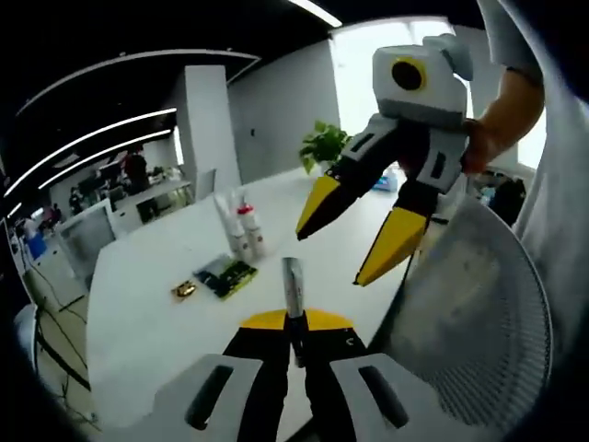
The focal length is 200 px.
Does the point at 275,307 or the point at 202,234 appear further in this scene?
the point at 202,234

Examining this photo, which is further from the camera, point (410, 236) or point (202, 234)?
point (202, 234)

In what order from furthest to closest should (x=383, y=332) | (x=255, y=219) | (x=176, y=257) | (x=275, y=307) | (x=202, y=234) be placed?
1. (x=202, y=234)
2. (x=176, y=257)
3. (x=255, y=219)
4. (x=275, y=307)
5. (x=383, y=332)

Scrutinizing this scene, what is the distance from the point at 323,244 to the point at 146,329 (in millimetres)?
489

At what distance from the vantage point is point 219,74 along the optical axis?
2.297 m

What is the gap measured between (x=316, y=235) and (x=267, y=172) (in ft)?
10.259

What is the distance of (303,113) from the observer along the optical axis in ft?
8.624

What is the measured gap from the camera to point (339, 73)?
6.803 feet

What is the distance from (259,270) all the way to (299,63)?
3.122 metres

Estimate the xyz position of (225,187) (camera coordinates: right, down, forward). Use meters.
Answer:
(-1.167, -0.537, 2.945)

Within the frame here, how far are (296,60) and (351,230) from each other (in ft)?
9.987

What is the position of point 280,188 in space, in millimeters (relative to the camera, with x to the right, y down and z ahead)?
(-105, -193, 1141)

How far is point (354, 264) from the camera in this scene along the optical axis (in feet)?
1.403

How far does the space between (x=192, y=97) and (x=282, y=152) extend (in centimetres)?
175.0

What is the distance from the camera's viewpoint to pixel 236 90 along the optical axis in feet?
10.406

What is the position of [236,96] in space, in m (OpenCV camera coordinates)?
(-1.229, -2.506, 3.217)

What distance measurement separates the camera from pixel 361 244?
49.8 centimetres

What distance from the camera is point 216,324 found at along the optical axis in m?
0.302

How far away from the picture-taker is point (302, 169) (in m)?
1.634

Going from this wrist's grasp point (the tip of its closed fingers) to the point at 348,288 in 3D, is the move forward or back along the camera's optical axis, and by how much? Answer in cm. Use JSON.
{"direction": "forward", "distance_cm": 23.8}

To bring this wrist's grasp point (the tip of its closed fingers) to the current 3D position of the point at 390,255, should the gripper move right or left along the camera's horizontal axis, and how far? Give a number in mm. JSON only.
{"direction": "right", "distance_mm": 48}

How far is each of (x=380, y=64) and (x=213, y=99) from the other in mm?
3195

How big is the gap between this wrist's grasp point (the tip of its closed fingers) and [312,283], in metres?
0.279

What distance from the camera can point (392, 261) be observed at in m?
0.090

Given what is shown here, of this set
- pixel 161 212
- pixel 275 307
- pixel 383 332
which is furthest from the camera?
pixel 161 212

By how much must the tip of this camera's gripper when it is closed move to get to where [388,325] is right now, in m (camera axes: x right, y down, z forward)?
(0.154, 0.124, 0.144)

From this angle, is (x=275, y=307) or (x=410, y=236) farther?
(x=275, y=307)
